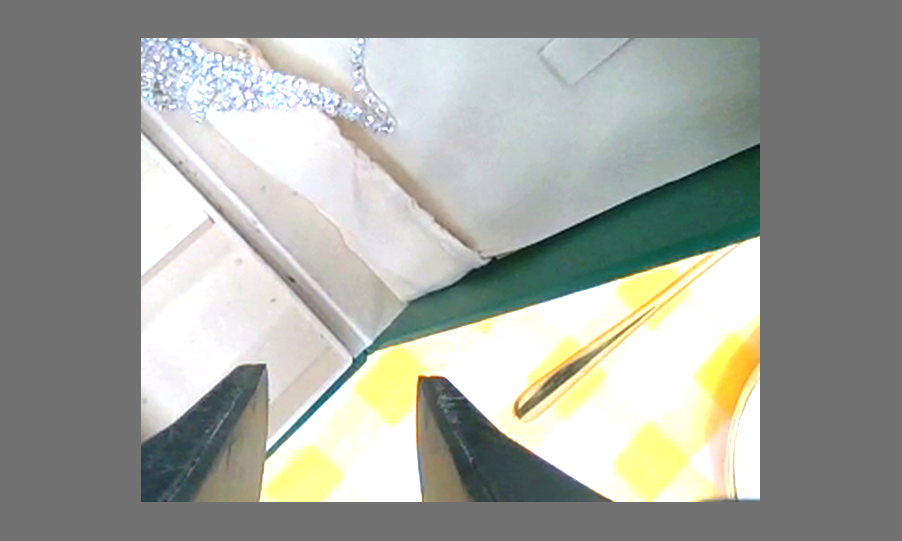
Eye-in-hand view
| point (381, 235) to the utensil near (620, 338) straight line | 14.6 centimetres |
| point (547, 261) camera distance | 16.0 centimetres |
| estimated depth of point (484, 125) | 15.4 centimetres |
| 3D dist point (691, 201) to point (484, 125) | 4.8 centimetres |
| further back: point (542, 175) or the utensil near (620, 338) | The utensil near (620, 338) |
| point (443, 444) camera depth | 10.5 centimetres |
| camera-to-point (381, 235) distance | 20.6 centimetres |
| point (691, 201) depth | 12.3 centimetres |
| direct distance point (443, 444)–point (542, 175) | 6.9 centimetres |
